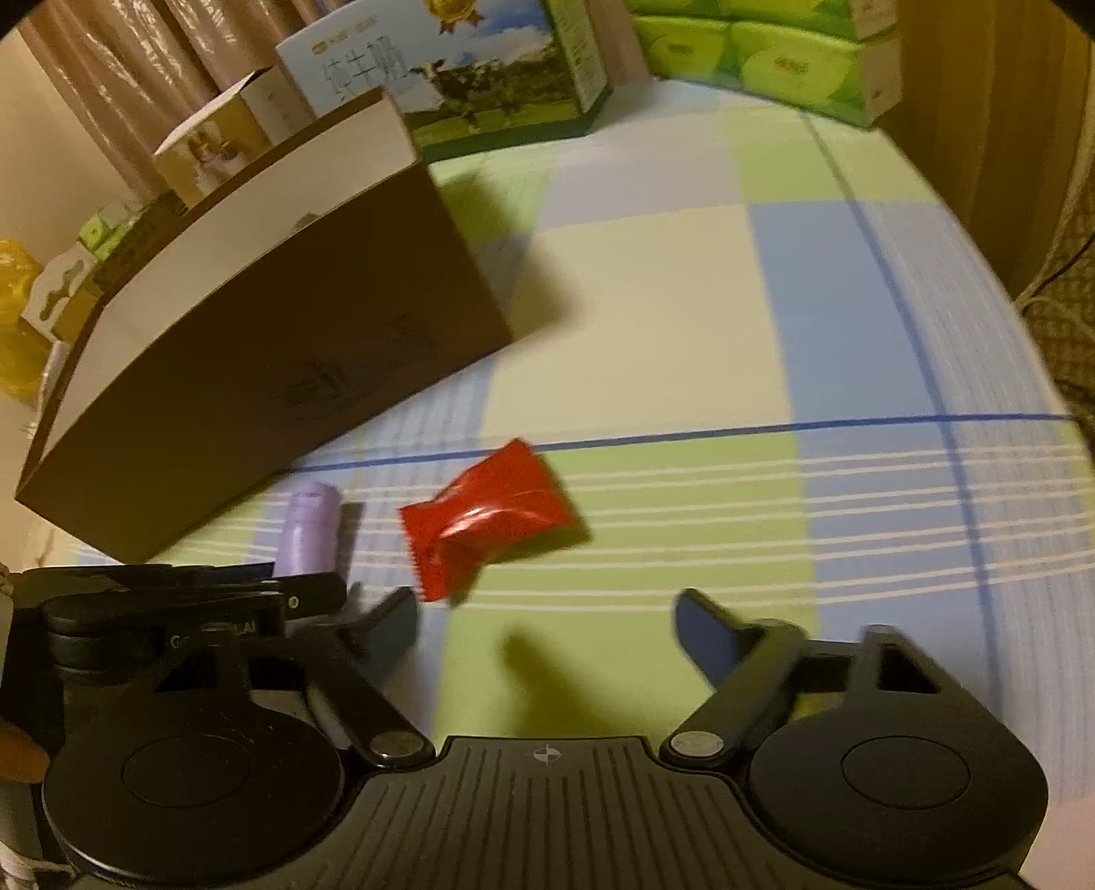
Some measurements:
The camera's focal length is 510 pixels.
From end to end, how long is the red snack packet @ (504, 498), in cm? 6.7 cm
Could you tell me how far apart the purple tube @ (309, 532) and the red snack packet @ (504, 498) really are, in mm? 99 mm
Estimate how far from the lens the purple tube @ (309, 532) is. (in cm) 22.1 cm
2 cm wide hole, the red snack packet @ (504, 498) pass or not no
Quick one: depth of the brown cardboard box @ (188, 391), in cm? 21.3 cm
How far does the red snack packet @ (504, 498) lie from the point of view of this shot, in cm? 20.1 cm
